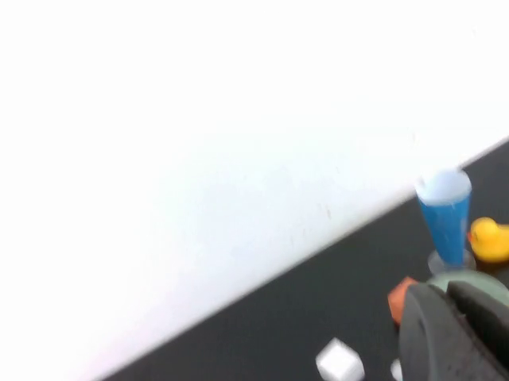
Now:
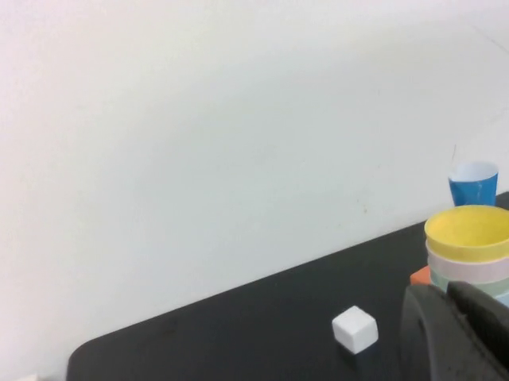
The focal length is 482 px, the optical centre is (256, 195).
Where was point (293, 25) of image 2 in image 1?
[224, 43]
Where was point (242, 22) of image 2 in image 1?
[164, 52]
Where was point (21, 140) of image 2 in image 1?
out of view
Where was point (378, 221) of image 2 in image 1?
[343, 221]
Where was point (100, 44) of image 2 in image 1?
out of view
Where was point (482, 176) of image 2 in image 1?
[451, 190]
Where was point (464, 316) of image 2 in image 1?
on the gripper
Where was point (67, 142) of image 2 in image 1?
out of view
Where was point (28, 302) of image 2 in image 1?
out of view
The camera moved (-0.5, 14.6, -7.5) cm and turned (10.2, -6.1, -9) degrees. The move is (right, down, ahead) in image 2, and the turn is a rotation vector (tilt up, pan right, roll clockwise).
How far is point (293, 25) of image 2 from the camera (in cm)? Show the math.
In image 1: (224, 43)
Lens distortion: small
With the camera's turn undone = (224, 43) rotated by (-10.2, 6.1, 9) degrees = (292, 134)
Parallax in y = 134 - 25 = 109 px
Pixels from centre = 134 - 195 = -61 px
Depth = (focal length * move down - pixels from centre * move ahead) / parallax = (482 * 14.6 - (-61) * (-7.5)) / 109 = (7037.2 - 457.5) / 109 = 6579.7 / 109 = 60.4 cm
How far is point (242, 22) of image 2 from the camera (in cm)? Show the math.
In image 1: (164, 52)
Lens distortion: small
With the camera's turn undone = (164, 52) rotated by (-10.2, 6.1, 9) degrees = (234, 135)
Parallax in y = 135 - 22 = 113 px
Pixels from centre = 135 - 195 = -60 px
Depth = (focal length * move down - pixels from centre * move ahead) / parallax = (482 * 14.6 - (-60) * (-7.5)) / 113 = (7037.2 - 450) / 113 = 6587.2 / 113 = 58.3 cm
